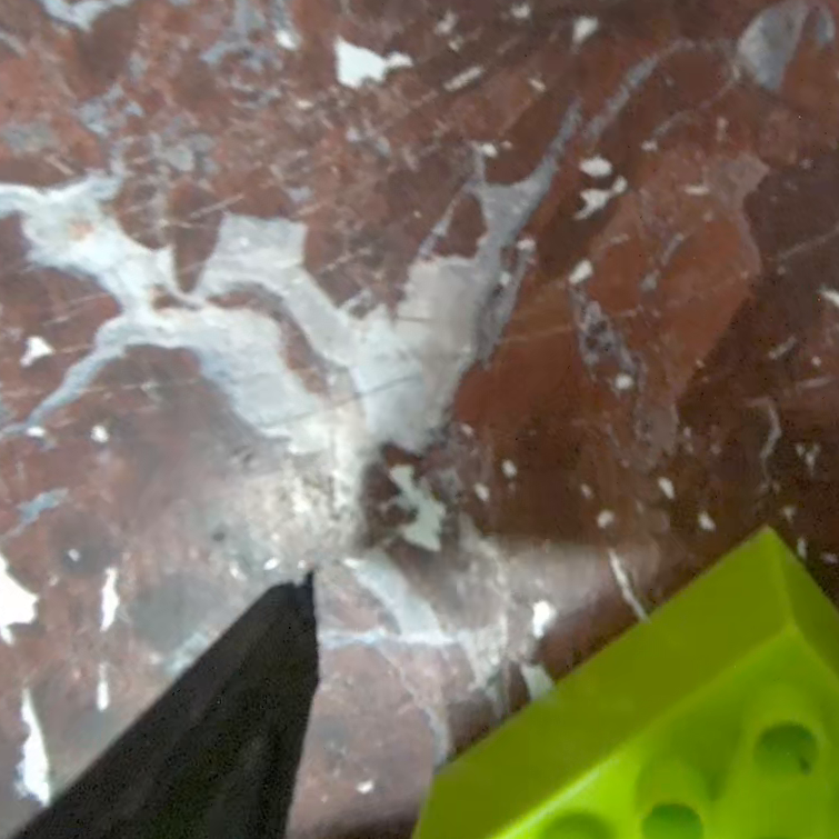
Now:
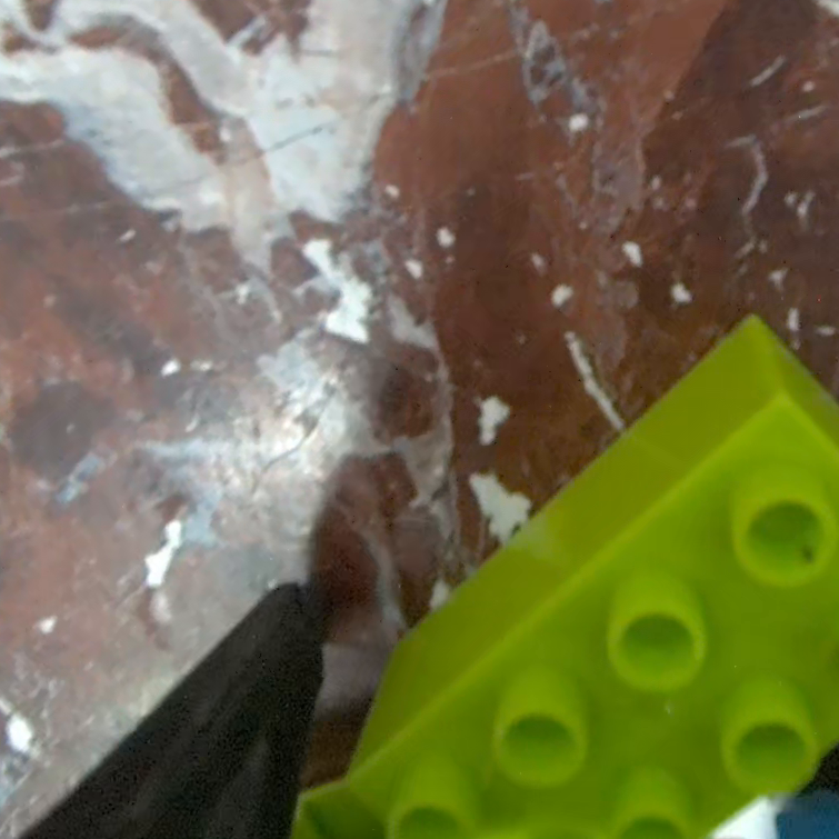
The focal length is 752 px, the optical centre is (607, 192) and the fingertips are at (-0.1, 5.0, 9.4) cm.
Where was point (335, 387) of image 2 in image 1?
[409, 586]
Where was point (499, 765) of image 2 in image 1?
out of view
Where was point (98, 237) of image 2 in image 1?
[218, 456]
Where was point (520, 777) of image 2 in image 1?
out of view
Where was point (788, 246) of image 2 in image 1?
[798, 487]
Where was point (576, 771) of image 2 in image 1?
out of view
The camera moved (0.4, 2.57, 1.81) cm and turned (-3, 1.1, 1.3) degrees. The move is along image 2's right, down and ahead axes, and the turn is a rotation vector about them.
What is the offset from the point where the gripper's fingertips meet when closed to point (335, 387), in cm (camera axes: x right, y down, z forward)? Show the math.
Same point in image 1: (409, 586)
Lens distortion: small, but non-square pixels can throw off triangulation
Estimated depth ≈ 9.2 cm
Right of the camera ≈ -3.3 cm
Down from the camera ≈ 2.2 cm
From the fingertips = (right, down, depth) − fingertips = (-3.3, 2.2, 9.2) − (-0.1, 5.0, 9.4) = (-3.2, -2.8, -0.2) cm
Between the fingers? no
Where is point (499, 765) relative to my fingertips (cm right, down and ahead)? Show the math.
Same point in image 1: out of view, so can't triangulate
Estimated depth ≈ 7.5 cm
Right of the camera ≈ -1.1 cm
Down from the camera ≈ 5.3 cm
From the fingertips = (right, down, depth) − fingertips = (-1.1, 5.3, 7.5) − (-0.1, 5.0, 9.4) = (-1.0, 0.3, -1.9) cm
Between the fingers? yes
